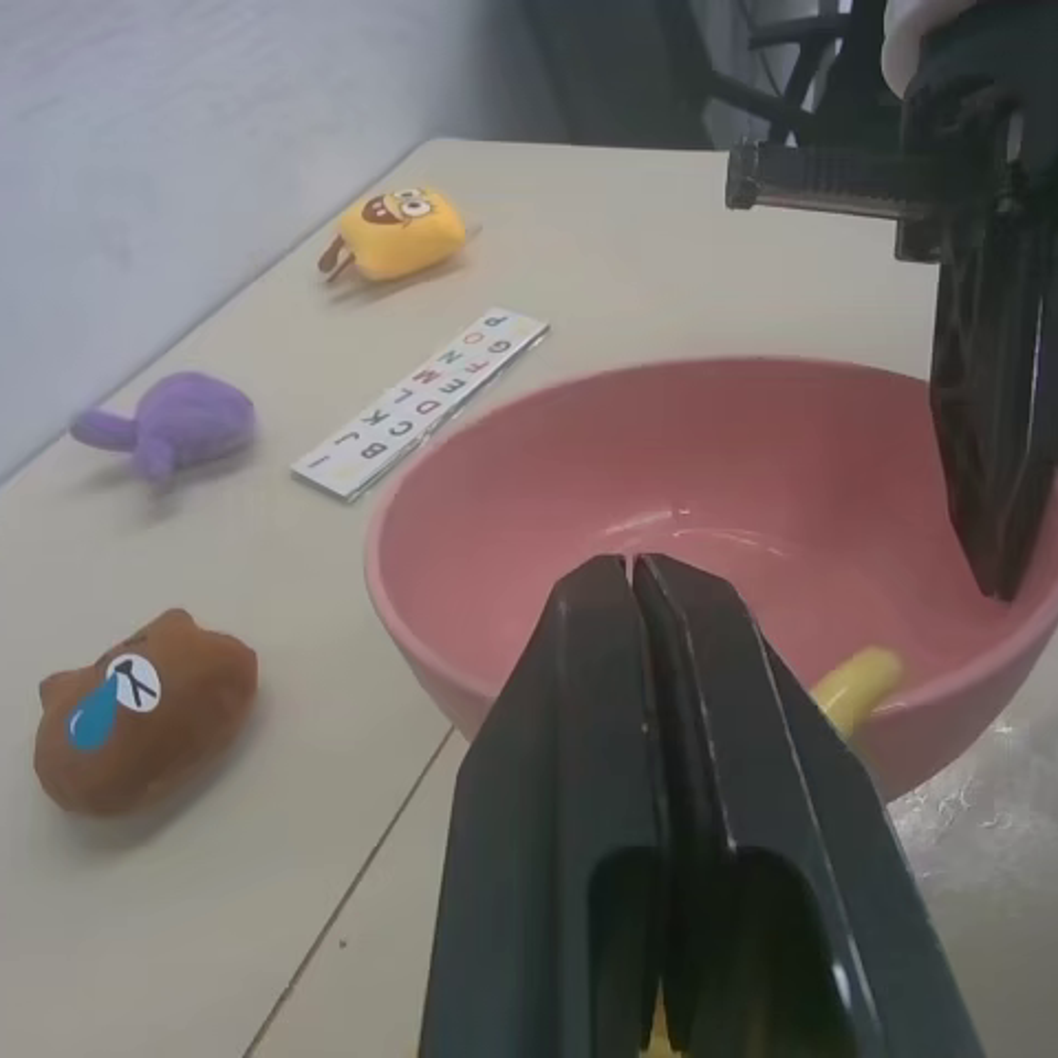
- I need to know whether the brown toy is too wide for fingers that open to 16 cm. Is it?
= nope
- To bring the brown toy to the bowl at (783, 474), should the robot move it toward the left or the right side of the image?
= right
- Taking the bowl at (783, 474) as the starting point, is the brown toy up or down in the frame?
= down
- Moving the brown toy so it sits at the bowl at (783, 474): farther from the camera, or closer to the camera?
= closer
